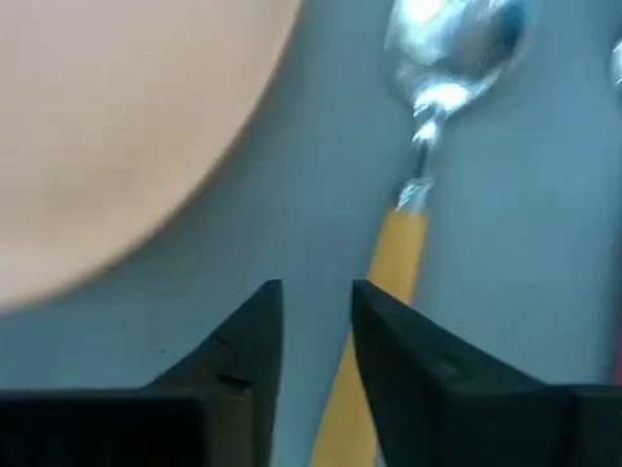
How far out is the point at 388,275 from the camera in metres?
0.136

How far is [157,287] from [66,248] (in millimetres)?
40

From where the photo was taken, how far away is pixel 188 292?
6.30 inches

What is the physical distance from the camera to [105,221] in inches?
6.36

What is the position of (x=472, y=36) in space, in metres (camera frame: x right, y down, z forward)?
(0.054, -0.066, 0.143)

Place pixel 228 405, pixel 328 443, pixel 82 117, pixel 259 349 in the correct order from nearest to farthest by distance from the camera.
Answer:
pixel 228 405 < pixel 259 349 < pixel 328 443 < pixel 82 117

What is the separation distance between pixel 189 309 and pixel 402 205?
0.288ft

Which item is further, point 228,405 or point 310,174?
point 310,174

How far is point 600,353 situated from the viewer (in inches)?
5.11

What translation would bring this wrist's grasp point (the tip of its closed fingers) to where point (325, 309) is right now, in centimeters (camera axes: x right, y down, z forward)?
(0.1, 0.9, 3.8)

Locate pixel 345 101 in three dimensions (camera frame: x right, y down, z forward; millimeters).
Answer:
(12, -47, 152)

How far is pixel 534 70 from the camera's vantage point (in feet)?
0.457

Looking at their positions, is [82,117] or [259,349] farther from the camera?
[82,117]

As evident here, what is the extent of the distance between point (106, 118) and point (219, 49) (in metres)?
0.055

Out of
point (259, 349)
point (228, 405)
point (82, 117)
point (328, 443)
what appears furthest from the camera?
point (82, 117)

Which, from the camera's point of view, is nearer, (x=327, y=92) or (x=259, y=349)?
(x=259, y=349)

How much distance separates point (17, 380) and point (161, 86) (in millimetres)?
140

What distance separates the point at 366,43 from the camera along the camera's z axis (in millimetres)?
152

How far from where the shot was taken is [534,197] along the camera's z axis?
0.137 m

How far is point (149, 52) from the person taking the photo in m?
0.167

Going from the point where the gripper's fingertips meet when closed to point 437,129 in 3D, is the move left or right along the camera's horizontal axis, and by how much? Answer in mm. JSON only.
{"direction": "right", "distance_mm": 38}

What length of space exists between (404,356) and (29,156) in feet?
0.596

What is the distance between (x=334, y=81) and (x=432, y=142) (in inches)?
1.63

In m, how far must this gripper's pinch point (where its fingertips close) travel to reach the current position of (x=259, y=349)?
0.043

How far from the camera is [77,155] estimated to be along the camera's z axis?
17.0 cm

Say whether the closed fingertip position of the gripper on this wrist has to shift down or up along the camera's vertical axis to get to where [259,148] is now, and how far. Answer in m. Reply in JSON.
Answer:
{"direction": "up", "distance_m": 0.050}

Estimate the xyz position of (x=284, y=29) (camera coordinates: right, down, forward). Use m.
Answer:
(-0.009, -0.072, 0.146)
